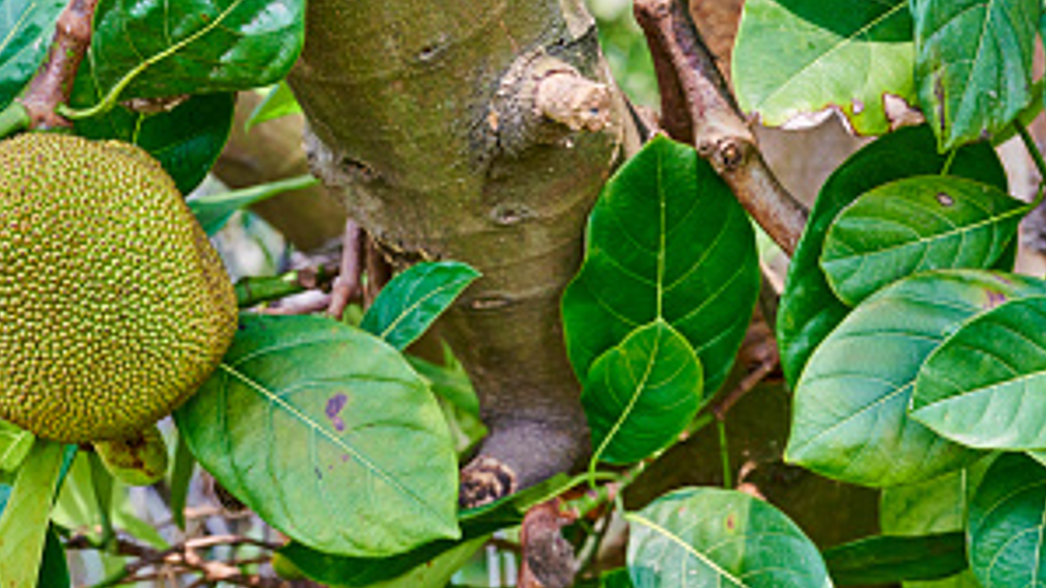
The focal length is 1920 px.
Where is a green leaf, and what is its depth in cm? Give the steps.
Pixel: (327, 435)
Endpoints: (218, 369), (456, 523)
Span in pixels = sqrt((456 - 218)**2 + (523 - 369)**2) = 283 px
Actual span ~ 14.1 cm
Distance from the camera = focal length * actual span / span in pixels = 1920 * 14.1 / 283 = 95.7 cm
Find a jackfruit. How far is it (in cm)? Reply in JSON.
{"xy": [71, 288], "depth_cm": 88.9}
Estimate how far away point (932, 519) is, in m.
1.091
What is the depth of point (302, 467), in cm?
95.7
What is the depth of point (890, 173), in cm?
101.9
